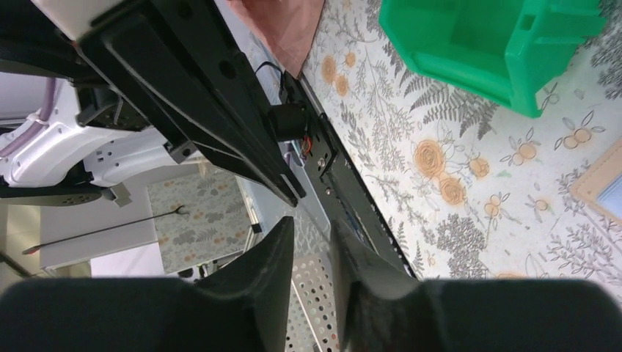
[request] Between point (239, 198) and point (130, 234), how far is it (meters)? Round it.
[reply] approx. 0.80 m
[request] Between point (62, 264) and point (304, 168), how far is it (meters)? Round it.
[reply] approx. 2.36 m
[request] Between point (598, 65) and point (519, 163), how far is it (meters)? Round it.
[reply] approx. 0.08 m
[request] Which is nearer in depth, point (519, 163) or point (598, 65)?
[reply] point (598, 65)
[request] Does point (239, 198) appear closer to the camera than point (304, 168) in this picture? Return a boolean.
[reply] false
